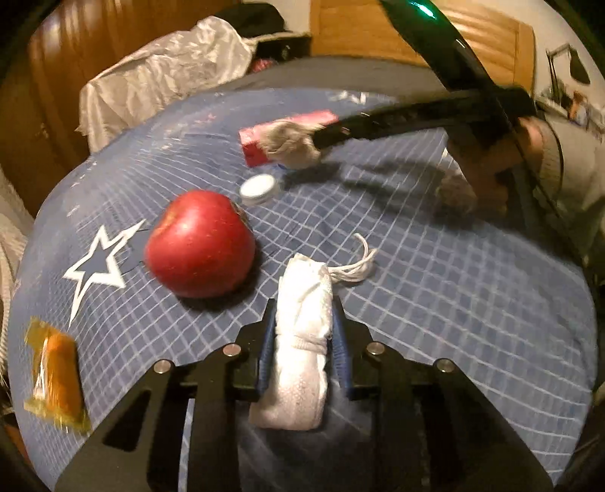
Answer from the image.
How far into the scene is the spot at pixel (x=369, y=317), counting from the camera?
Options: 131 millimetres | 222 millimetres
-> 131 millimetres
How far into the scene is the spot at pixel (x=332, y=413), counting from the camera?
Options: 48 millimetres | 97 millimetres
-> 97 millimetres
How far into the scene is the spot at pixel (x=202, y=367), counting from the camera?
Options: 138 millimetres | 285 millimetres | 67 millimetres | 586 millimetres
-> 67 millimetres
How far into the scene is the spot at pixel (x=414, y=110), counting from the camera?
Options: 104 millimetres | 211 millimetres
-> 104 millimetres
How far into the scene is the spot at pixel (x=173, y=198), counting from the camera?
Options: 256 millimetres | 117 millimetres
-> 256 millimetres
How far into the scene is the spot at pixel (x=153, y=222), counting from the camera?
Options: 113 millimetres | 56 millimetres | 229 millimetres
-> 229 millimetres
